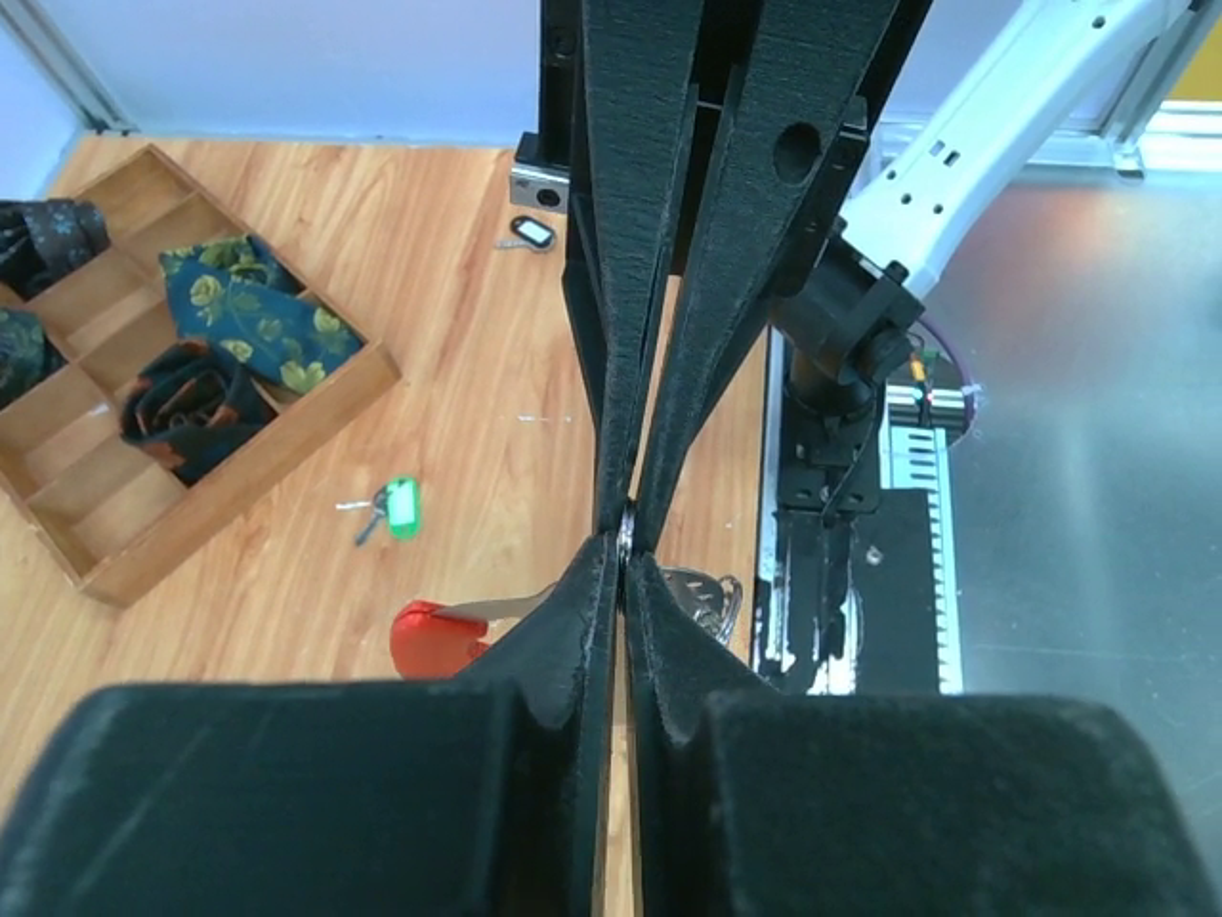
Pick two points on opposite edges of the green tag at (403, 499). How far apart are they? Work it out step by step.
Real size: about 4.5 cm
Opposite edges: (403, 478), (403, 539)
Size in the image = 539 - 478 = 61 px
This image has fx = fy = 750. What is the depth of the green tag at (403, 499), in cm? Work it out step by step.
Distance = focal length * real size / size in the image = 750 * 4.5 / 61 = 55.3 cm
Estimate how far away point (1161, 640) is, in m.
0.468
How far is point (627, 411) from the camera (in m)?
0.140
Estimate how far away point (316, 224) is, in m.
0.681
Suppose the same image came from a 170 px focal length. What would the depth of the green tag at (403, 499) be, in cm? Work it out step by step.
Distance = focal length * real size / size in the image = 170 * 4.5 / 61 = 12.5 cm
